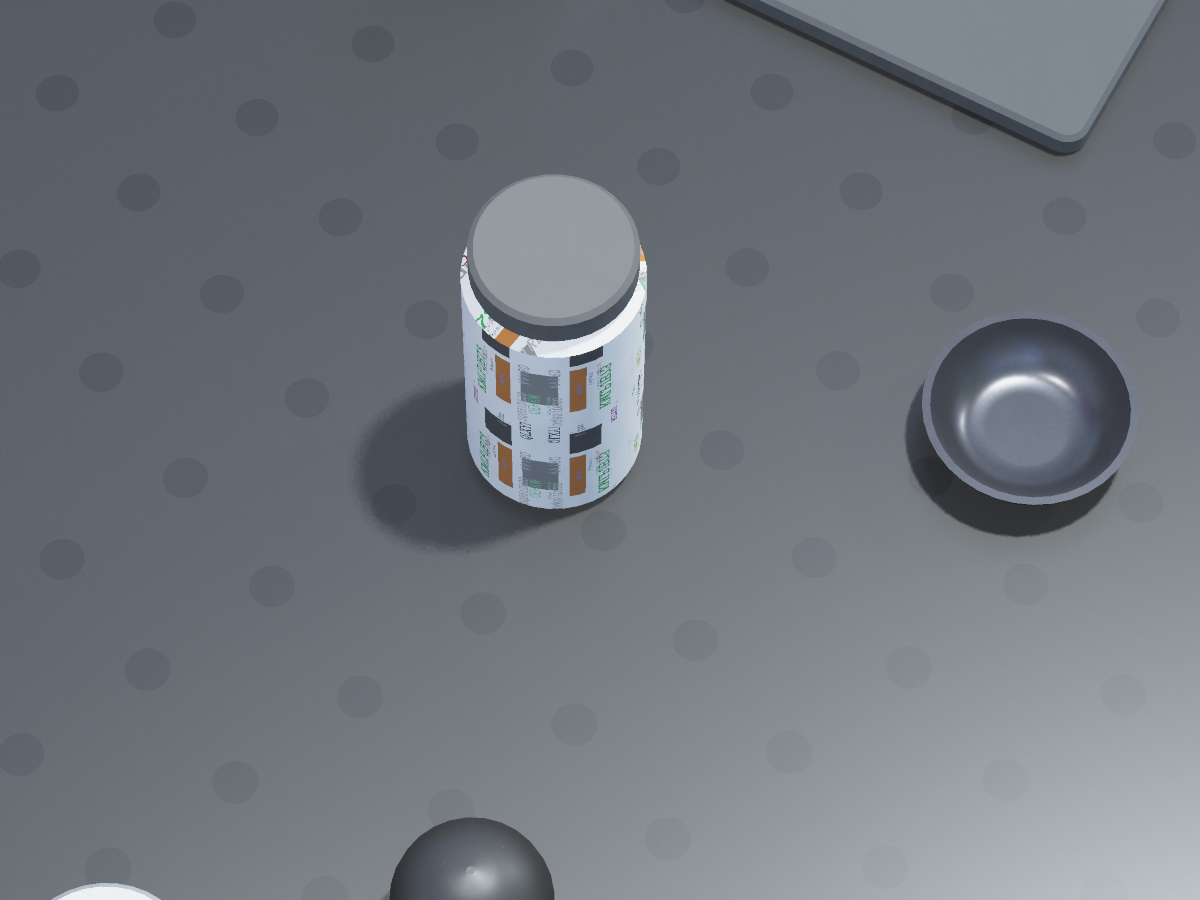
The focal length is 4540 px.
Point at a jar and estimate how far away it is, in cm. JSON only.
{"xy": [554, 341], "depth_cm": 154.2}
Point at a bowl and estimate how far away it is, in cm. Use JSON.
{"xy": [1030, 408], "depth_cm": 167.1}
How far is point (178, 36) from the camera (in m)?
1.745
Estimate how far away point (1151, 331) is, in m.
1.691
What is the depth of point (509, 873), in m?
1.536
